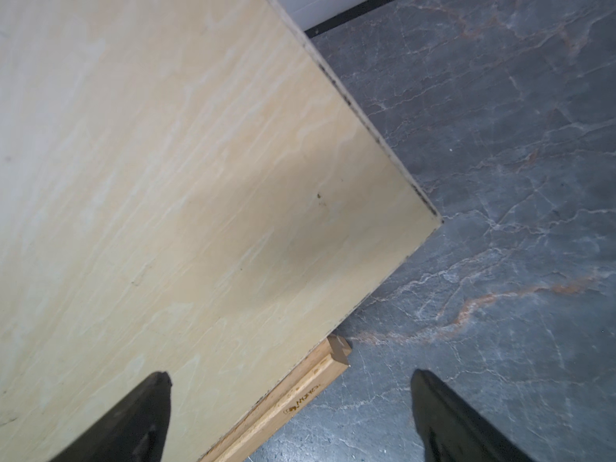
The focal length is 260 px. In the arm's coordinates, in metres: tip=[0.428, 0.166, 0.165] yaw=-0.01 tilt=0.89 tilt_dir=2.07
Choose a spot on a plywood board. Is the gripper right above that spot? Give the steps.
Plywood board: at (170, 206)
Going straight down, the gripper lands at: (387, 346)
Gap right in the image ≈ -0.052 m
Gap up in the image ≈ 0.065 m
Image right, in the arm's axes = (cos(yaw), sin(yaw)) = (cos(-0.01), sin(-0.01)) = (1.000, -0.010)
Image up, in the arm's axes = (-sin(yaw), cos(yaw)) = (0.010, 1.000)
Move = gap right * image right + gap up * image up = -0.052 * (1.000, -0.010) + 0.065 * (0.010, 1.000) = (-0.051, 0.066) m
Target = tip + move = (0.428, 0.166) + (-0.051, 0.066) = (0.377, 0.232) m
Length of the move = sqrt((-0.051)^2 + 0.066^2) = 0.083 m
Lined up (within 0.02 m)? 0.083 >= 0.02, so no
